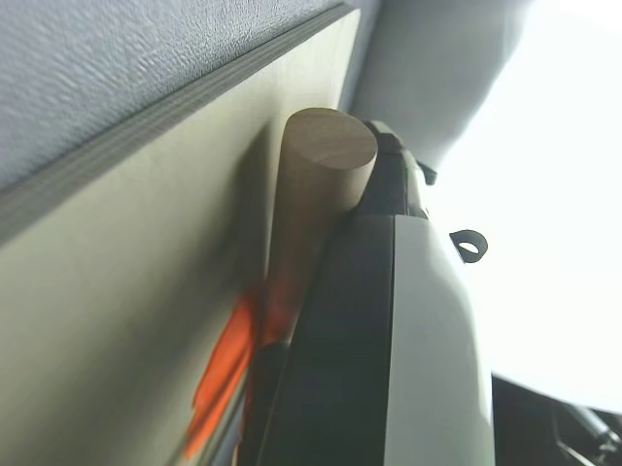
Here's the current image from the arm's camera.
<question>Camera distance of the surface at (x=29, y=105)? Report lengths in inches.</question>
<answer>1.4 in</answer>
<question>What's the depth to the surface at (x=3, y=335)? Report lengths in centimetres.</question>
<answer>3.6 cm</answer>
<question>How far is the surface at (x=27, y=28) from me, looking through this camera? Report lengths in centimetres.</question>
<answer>3.3 cm</answer>
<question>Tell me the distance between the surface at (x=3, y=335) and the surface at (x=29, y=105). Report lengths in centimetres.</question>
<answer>2.7 cm</answer>
